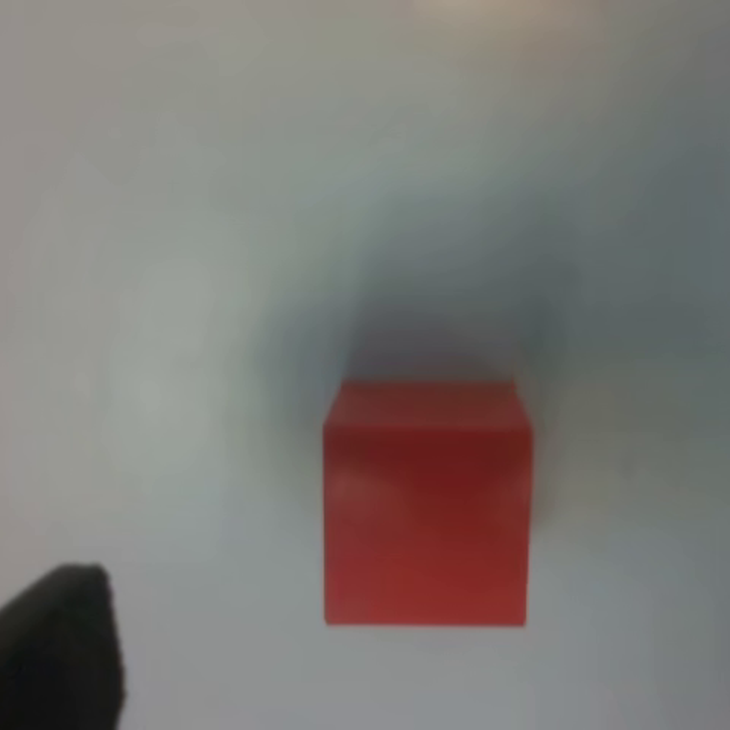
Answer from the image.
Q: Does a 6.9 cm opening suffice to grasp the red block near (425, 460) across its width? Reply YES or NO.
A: YES
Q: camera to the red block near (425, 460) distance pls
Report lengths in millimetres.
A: 172 mm
